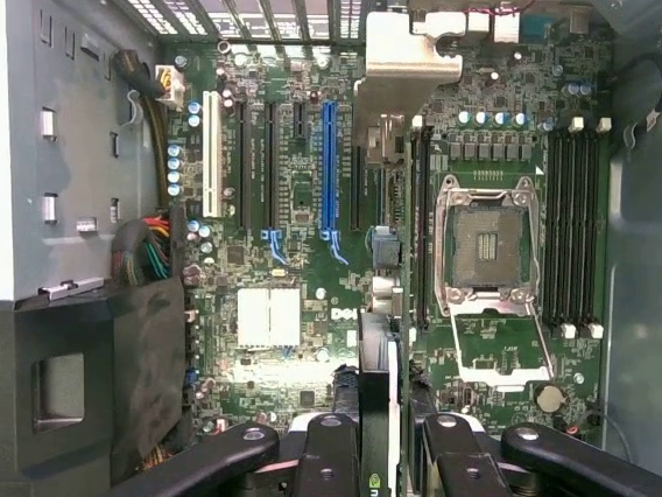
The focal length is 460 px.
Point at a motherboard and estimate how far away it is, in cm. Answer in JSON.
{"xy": [289, 210], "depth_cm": 33.0}
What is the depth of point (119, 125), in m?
0.272
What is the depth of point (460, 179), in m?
0.333
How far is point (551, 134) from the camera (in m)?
0.331
